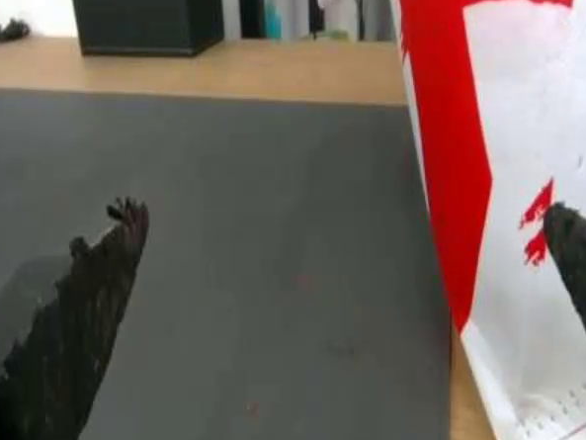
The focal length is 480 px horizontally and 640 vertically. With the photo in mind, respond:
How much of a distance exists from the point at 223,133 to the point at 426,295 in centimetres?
27.4

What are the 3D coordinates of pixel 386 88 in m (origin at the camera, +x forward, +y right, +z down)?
(0.588, 0.116, -0.121)

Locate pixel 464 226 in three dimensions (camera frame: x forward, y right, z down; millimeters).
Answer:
(210, 76, 2)

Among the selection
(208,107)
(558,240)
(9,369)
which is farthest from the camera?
(208,107)

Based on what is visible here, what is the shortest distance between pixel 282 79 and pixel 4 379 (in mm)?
585

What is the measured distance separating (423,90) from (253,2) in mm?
812

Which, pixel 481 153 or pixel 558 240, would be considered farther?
pixel 481 153

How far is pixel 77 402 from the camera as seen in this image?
94mm

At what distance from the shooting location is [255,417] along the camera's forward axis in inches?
8.93

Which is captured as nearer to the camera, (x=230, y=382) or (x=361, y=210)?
(x=230, y=382)

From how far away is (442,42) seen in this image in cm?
19.0

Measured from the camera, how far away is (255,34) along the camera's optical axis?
98.5cm

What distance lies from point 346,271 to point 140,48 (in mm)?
577

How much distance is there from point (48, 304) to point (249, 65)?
2.092 ft

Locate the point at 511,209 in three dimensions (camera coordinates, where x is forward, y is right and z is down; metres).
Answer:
(0.188, 0.087, -0.003)

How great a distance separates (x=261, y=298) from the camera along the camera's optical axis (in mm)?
292

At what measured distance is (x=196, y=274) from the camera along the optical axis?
0.314m

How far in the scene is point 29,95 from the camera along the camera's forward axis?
62.7cm

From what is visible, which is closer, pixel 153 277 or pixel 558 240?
pixel 558 240

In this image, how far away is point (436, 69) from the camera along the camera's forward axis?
19.7 cm

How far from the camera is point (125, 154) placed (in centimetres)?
46.5

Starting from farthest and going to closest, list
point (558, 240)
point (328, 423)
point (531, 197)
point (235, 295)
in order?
point (235, 295) → point (328, 423) → point (531, 197) → point (558, 240)

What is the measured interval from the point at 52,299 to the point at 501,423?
0.647 feet
